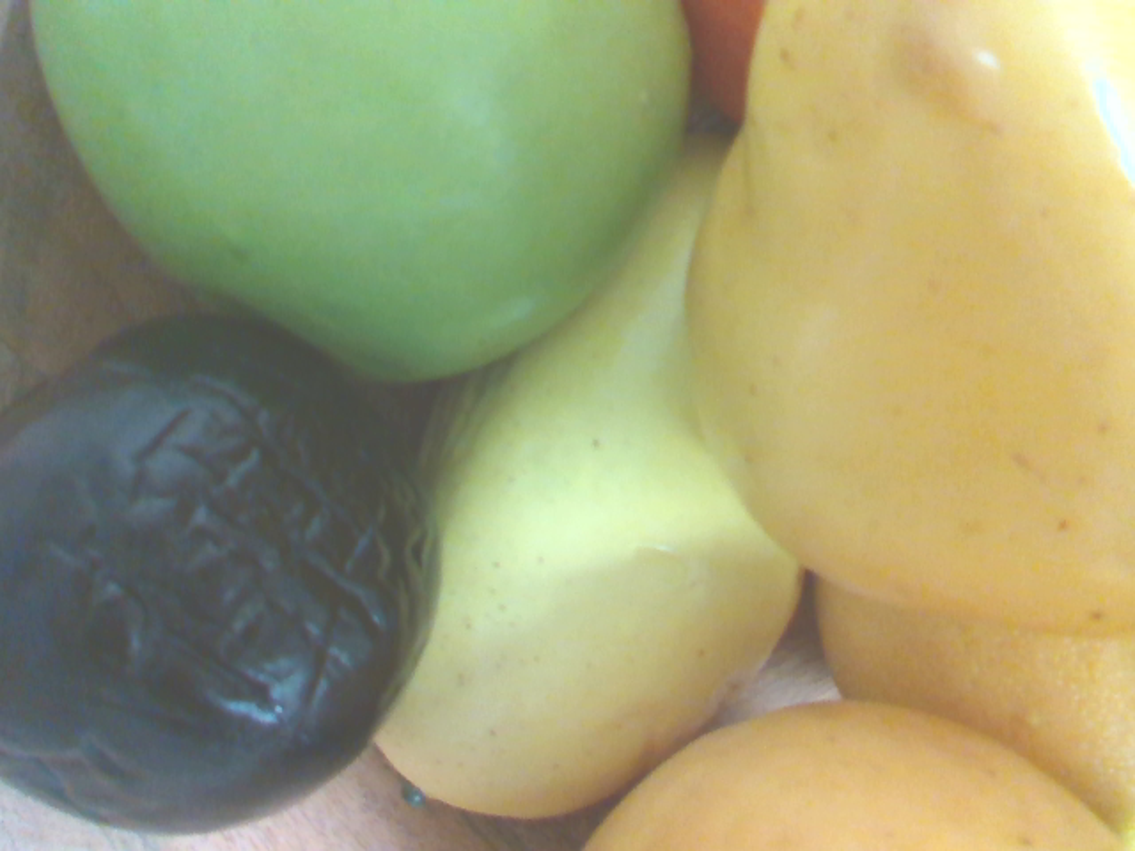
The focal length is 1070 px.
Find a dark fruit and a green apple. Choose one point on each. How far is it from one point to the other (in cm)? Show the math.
Dark fruit: pixel (197, 585), depth ≈ 12.9 cm
Green apple: pixel (373, 160), depth ≈ 13.2 cm
Offset across the image ≈ 5.6 cm
Depth offset = 13.2 - 12.9 = 0.3 cm
Distance = √(offset across the image² + depth offset²) = √(5.6² + 0.3²) = 5.6 cm
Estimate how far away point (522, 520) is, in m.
0.162
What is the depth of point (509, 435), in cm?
16.4
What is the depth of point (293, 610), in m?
0.134
